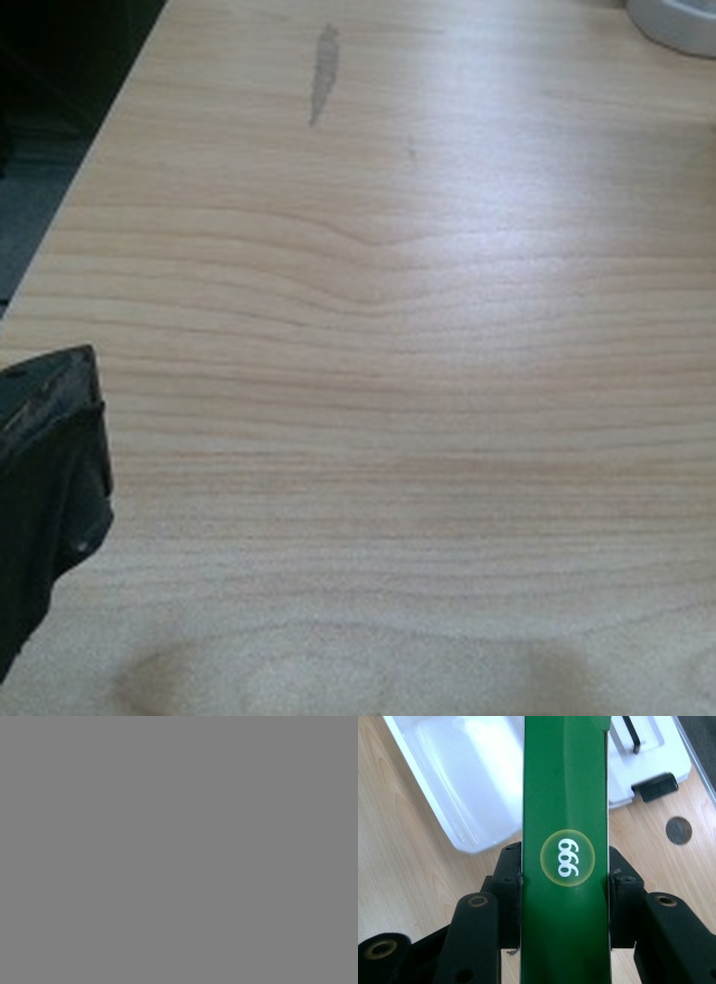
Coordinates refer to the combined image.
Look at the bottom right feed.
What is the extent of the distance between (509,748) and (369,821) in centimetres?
22.6

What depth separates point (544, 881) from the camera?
0.08 m

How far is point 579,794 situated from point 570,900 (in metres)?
0.04

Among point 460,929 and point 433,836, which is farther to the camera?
point 433,836

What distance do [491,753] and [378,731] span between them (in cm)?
16.4

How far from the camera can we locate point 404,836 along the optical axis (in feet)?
1.12

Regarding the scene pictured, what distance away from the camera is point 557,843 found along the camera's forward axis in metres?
0.08

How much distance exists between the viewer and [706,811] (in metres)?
0.41

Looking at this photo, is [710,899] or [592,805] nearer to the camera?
[592,805]

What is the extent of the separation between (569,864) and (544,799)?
2.4 cm

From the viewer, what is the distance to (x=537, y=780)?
84 millimetres

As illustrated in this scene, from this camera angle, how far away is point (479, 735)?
0.37m

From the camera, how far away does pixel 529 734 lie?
8.5 centimetres

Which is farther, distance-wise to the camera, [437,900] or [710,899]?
[710,899]

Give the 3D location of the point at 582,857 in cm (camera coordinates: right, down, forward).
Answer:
(1.5, 0.2, 8.0)

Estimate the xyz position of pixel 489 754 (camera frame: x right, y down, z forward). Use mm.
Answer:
(-72, -145, 367)

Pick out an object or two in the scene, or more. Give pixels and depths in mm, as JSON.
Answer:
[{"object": "box", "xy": [566, 827], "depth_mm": 81}]

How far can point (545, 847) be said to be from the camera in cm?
8.1
